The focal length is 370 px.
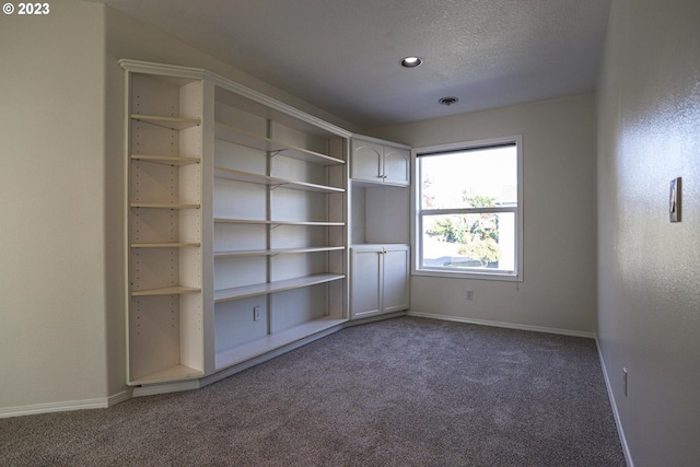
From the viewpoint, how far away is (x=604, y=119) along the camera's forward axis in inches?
112

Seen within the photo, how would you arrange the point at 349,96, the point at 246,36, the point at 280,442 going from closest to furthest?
the point at 280,442 → the point at 246,36 → the point at 349,96

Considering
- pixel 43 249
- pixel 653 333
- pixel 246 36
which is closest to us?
pixel 653 333

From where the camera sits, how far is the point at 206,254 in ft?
8.63

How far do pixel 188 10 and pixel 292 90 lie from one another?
1431mm

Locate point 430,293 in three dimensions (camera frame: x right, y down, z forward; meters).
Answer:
(1.05, 0.79, 4.77)

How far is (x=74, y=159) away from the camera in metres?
2.34

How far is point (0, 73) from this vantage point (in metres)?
2.24

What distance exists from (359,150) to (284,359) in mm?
2495

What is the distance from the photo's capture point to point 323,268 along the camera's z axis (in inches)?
174

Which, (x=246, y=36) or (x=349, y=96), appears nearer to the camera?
(x=246, y=36)

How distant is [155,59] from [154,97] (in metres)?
0.31

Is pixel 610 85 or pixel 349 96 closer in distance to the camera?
pixel 610 85

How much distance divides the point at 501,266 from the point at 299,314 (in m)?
2.45

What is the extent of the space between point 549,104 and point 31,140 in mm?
4628

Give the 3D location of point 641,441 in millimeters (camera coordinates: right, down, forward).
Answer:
(1181, 842, 1481)

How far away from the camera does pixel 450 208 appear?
4.69 m

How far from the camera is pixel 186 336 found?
273 cm

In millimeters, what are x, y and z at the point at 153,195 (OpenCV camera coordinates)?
(-1410, -275, 2627)

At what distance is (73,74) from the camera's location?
234 centimetres

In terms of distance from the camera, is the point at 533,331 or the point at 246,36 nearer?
the point at 246,36

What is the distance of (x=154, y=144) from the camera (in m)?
2.64

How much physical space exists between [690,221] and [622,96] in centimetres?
137
